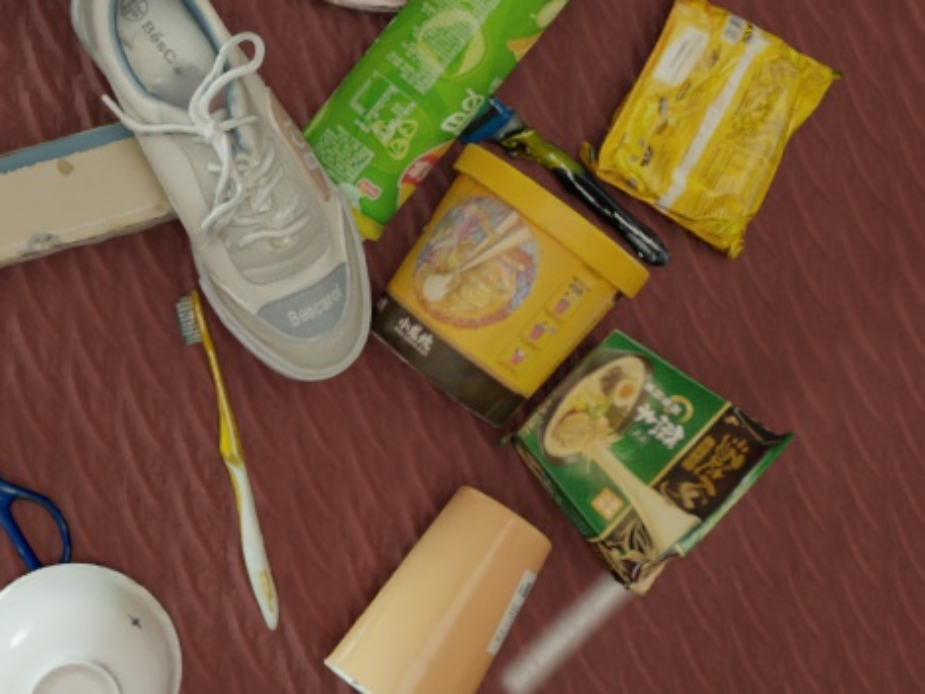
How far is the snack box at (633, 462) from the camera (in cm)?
97.3
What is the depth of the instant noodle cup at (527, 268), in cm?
97.0
